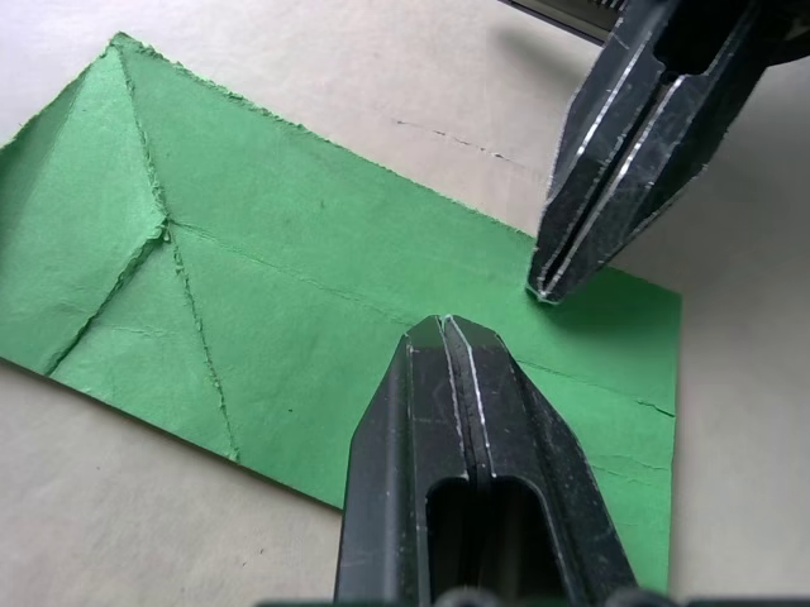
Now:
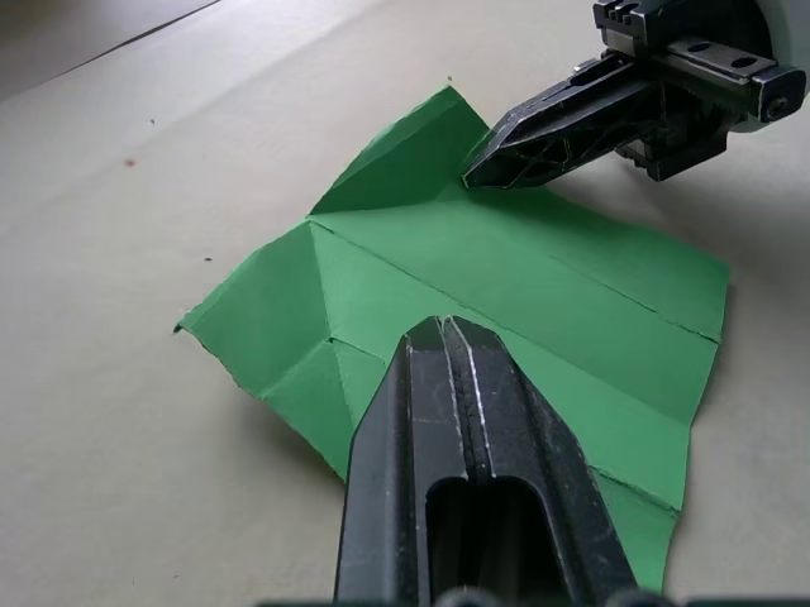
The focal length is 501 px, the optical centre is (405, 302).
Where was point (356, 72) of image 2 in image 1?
out of view
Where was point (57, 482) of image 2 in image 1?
out of view
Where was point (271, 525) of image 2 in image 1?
[64, 475]
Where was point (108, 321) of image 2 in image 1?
out of view
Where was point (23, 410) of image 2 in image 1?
out of view
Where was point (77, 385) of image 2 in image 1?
out of view
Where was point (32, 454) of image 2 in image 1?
out of view
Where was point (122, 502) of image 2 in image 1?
out of view
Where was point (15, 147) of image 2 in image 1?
out of view
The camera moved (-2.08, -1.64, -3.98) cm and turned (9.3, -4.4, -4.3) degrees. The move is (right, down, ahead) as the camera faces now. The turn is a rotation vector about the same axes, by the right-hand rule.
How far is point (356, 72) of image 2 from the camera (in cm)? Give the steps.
Match in image 1: out of view, so can't triangulate
Depth by eye ≈ 23.1 cm
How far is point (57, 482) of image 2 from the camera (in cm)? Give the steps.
Match in image 1: out of view, so can't triangulate
Depth by eye ≈ 12.1 cm
